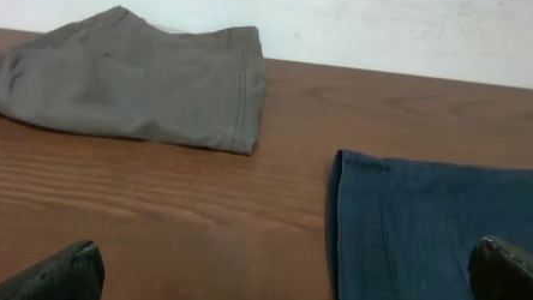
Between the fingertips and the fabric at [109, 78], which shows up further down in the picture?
The fingertips

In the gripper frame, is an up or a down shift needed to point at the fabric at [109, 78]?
Down

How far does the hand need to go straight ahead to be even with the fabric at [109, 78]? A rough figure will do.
335 millimetres

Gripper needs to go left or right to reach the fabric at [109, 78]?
Left

